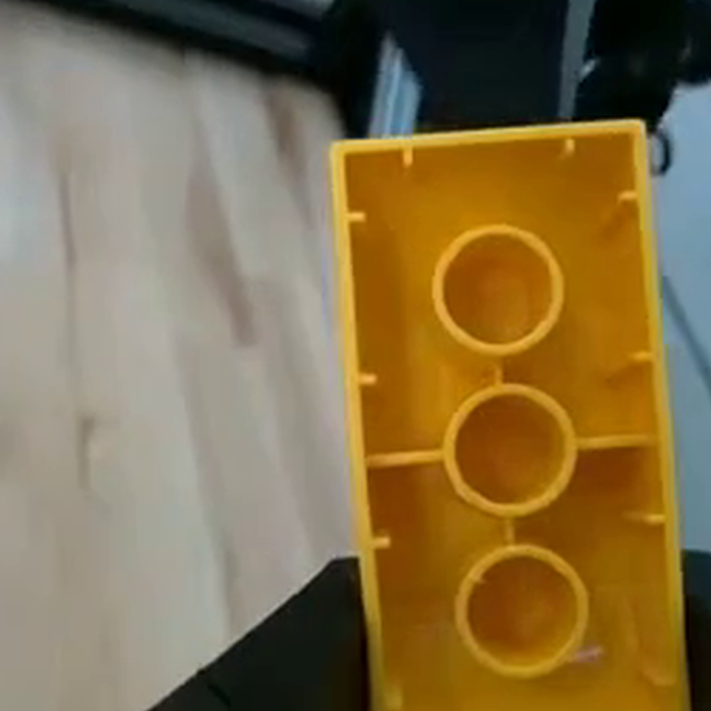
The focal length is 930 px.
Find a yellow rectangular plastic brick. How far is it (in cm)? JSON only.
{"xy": [499, 265], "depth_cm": 9.3}
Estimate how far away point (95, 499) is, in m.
0.35
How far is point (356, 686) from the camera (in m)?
0.09
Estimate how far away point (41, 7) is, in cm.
49.6
